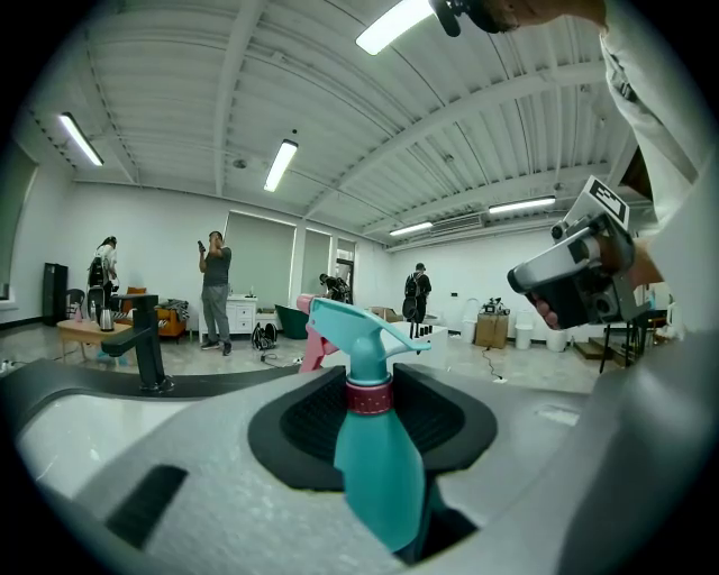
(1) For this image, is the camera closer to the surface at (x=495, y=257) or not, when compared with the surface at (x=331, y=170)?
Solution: no
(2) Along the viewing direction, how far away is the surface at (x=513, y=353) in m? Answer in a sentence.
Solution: The estimated depth of the surface at (x=513, y=353) from the camera is 2.39 metres.
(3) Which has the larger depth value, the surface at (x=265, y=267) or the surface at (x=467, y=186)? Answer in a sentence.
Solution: Of the surface at (x=265, y=267) and the surface at (x=467, y=186), the more distant from the viewpoint is the surface at (x=265, y=267).
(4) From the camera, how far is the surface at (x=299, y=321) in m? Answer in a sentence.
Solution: In camera coordinates, the surface at (x=299, y=321) has a depth of 3.07 metres.
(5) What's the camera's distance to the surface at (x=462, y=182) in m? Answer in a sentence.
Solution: From the lens, the surface at (x=462, y=182) is about 2.44 metres away.
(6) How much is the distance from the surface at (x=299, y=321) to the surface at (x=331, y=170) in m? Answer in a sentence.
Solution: The Euclidean distance from the surface at (x=299, y=321) to the surface at (x=331, y=170) measures 2.75 metres.
